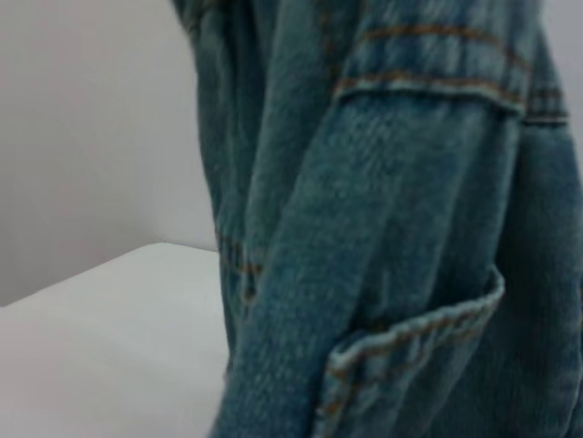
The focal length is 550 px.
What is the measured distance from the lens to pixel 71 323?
518mm

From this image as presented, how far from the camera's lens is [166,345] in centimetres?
45.0

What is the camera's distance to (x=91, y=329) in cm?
49.9

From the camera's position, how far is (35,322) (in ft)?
1.744

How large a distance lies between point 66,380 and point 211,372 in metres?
0.115

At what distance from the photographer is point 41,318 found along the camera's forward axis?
21.23 inches

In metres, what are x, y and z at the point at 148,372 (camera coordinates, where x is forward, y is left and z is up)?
(0.416, 0.112, -0.114)

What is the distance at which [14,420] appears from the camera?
381mm

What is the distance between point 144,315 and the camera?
512 millimetres

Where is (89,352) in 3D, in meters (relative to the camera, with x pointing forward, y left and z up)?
(0.460, 0.172, -0.109)

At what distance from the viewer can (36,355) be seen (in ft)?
1.533

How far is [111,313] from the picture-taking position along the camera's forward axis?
20.67 inches

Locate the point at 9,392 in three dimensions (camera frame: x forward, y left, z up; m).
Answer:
(0.417, 0.216, -0.129)
